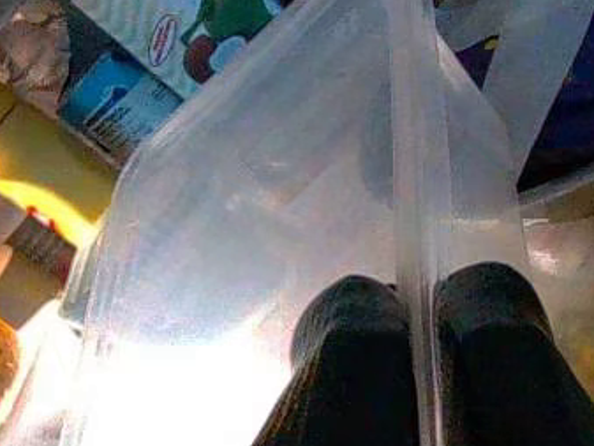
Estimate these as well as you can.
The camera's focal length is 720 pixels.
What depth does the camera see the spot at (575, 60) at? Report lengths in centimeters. Roughly 16.6 cm.
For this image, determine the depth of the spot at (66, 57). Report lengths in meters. Roughly 0.356 m.
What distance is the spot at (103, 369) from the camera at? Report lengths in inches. Roughly 8.2 in.
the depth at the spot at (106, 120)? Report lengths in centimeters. Roughly 34.4 cm.
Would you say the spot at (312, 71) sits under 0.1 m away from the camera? Nope.
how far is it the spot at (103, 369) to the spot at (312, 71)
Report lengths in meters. Roughly 0.103 m.
